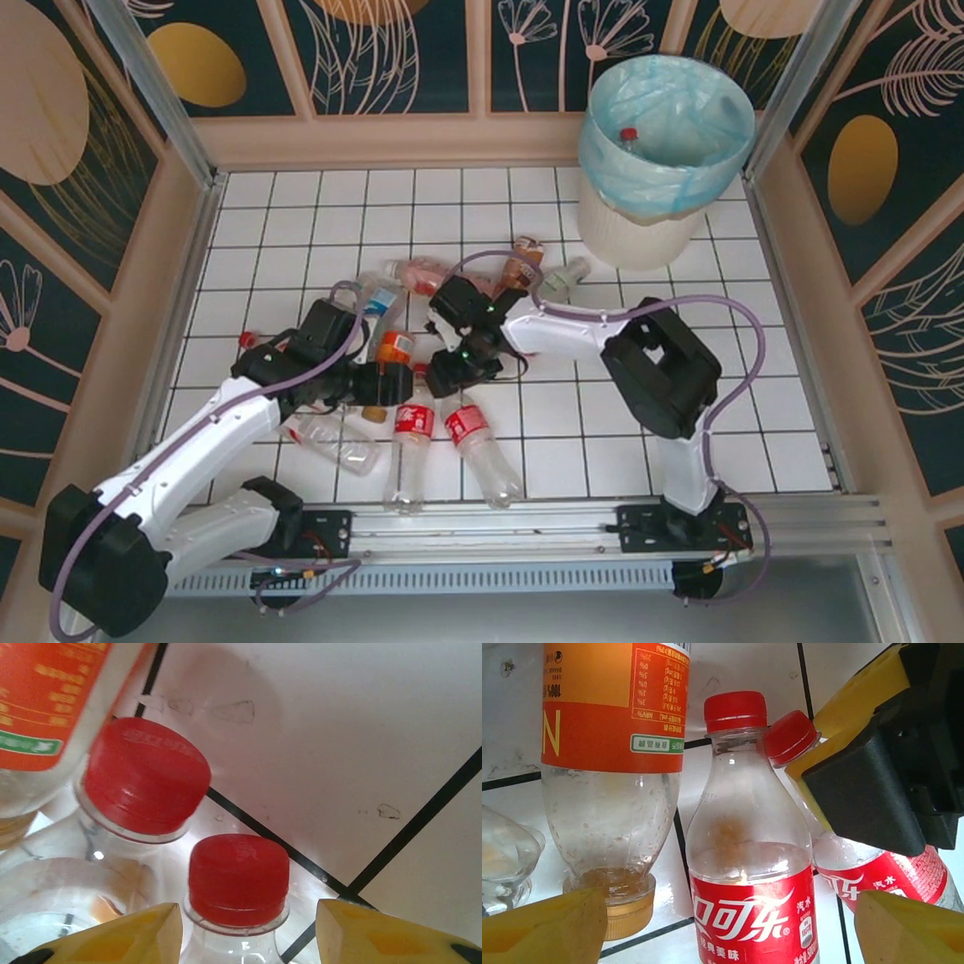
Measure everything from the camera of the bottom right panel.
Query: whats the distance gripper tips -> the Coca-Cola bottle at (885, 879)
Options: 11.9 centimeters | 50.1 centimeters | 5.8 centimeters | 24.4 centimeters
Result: 11.9 centimeters
